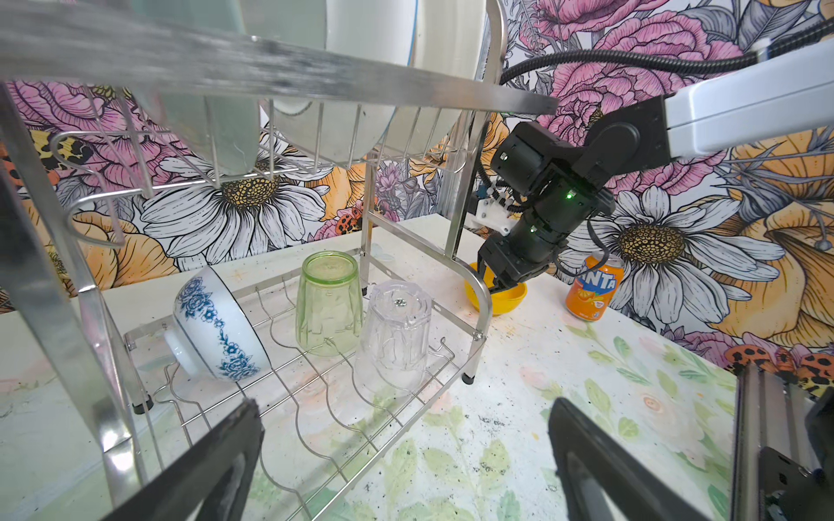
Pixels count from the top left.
Prompt: If the blue-and-white bowl at pixel (216, 324) had to be moved to sit on the centre marker, should it go left or right?
Response: right

Prompt: Rotate the picture 90 degrees anticlockwise: which edge, bottom or top, is the blue-and-white bowl at pixel (216, 324) now closer to?
Response: bottom

